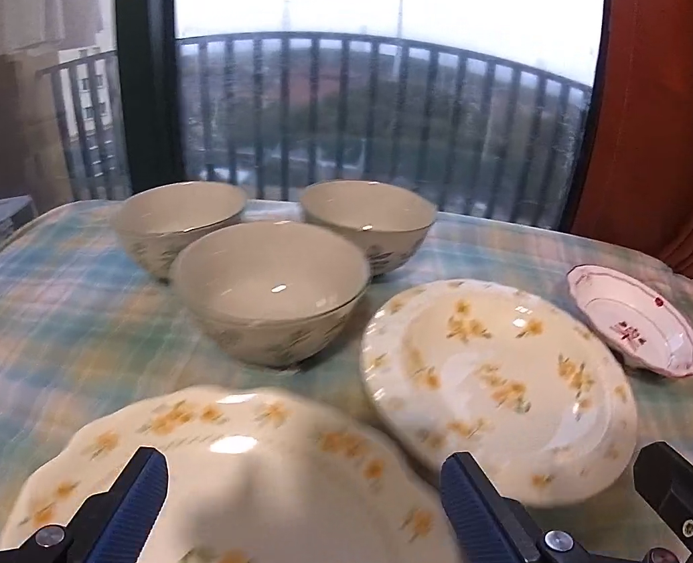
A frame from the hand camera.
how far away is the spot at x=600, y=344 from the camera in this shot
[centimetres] The range from the camera to the spot at x=600, y=344 is 29 centimetres.
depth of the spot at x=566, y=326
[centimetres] The distance between the lens and the spot at x=566, y=326 is 30 centimetres.
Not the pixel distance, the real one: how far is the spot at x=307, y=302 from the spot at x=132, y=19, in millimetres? The straight-line distance between the spot at x=307, y=302 and the spot at x=132, y=19 is 557 millimetres.
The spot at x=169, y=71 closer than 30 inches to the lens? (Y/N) Y
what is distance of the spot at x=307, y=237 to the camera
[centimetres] In camera coordinates, the spot at x=307, y=237 has a depth of 31 centimetres.
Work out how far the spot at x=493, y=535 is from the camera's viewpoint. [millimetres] From where the picture was taken, the spot at x=493, y=535 is about 73 millimetres away.
